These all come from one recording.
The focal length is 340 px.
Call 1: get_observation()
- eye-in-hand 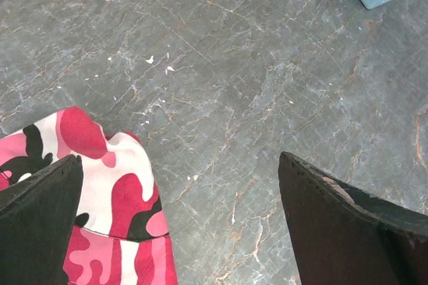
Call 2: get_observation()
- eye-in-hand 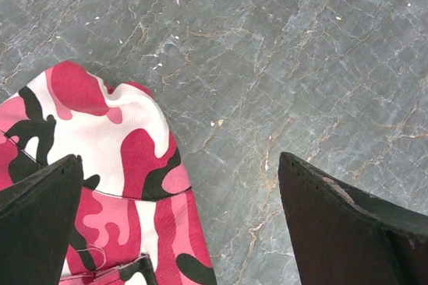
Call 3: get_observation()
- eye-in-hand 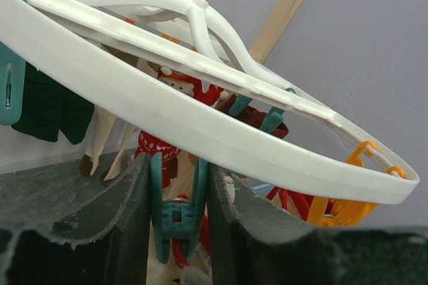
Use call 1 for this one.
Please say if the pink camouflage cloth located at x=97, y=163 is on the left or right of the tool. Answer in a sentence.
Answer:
For the pink camouflage cloth located at x=97, y=163, it's left.
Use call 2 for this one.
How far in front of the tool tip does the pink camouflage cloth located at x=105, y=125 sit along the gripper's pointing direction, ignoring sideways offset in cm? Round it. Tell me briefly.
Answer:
Close to 9 centimetres.
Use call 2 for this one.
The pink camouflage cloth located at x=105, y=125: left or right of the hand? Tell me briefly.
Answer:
Left, as far as I can tell.
